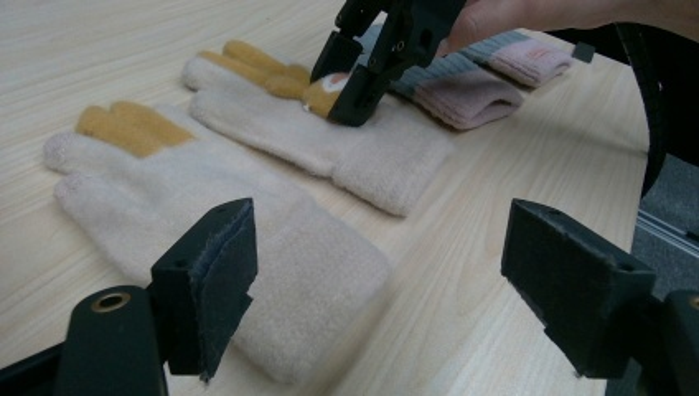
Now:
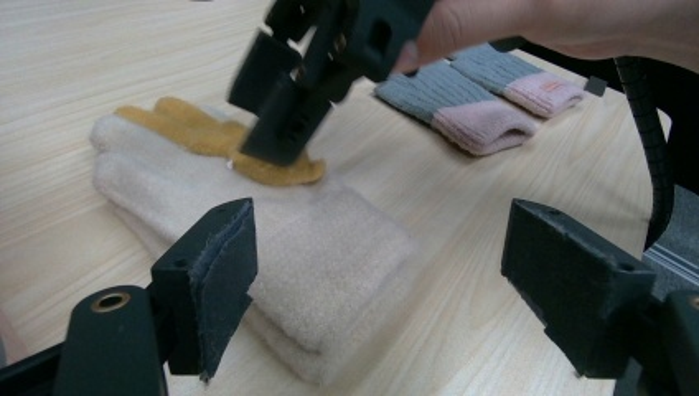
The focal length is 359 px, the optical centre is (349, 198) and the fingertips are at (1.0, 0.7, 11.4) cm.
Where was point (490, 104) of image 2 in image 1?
[474, 75]
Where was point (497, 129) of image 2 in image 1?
[481, 101]
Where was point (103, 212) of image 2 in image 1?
[48, 210]
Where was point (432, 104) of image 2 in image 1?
[413, 77]
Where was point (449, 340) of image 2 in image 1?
[435, 330]
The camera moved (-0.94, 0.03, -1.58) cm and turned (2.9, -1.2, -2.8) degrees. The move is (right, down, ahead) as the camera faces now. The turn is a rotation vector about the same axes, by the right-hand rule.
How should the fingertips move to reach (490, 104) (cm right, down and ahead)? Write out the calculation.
Same point in image 1: (474, 75)
Lens distortion: small
Corrected for the turn = (474, 75) rotated by (-2.9, 1.2, 2.8) degrees = (486, 100)
Shift in x = 486 - 490 = -4 px, too small to triangulate
Depth by eye ~ 31.3 cm
Right of the camera = (x - centre x) * depth / focal length = (490 - 349) * 31.3 / 359 = 12.3 cm
Down from the camera = (y - centre y) * depth / focal length = (104 - 198) * 31.3 / 359 = -8.2 cm
Offset = (right, down, depth) - fingertips = (12.3, -8.2, 31.3) - (1.0, 0.7, 11.4) = (11.3, -8.9, 19.9) cm
Between the fingers? no
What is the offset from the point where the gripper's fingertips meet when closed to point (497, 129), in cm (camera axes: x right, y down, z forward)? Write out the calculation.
Same point in image 1: (481, 101)
Lens distortion: small
Corrected for the turn = (481, 101) rotated by (-2.9, 1.2, 2.8) degrees = (492, 126)
Shift in x = 492 - 497 = -5 px, too small to triangulate
Depth by eye ~ 27.2 cm
Right of the camera = (x - centre x) * depth / focal length = (497 - 349) * 27.2 / 359 = 11.2 cm
Down from the camera = (y - centre y) * depth / focal length = (129 - 198) * 27.2 / 359 = -5.2 cm
Offset = (right, down, depth) - fingertips = (11.2, -5.2, 27.2) - (1.0, 0.7, 11.4) = (10.2, -5.9, 15.8) cm
Between the fingers? no
